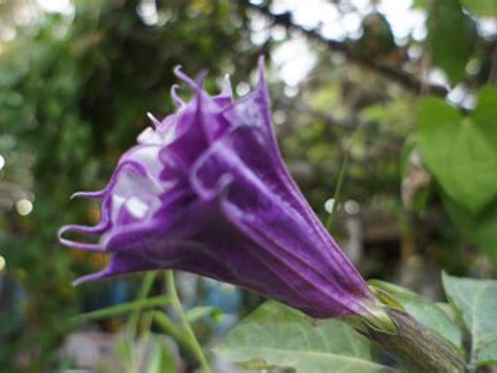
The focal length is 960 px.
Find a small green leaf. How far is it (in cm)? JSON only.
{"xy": [296, 344], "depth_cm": 41.6}
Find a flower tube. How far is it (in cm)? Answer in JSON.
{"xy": [220, 209], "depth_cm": 31.5}
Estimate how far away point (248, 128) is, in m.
0.333
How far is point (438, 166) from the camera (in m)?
0.616
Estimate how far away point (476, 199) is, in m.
0.597
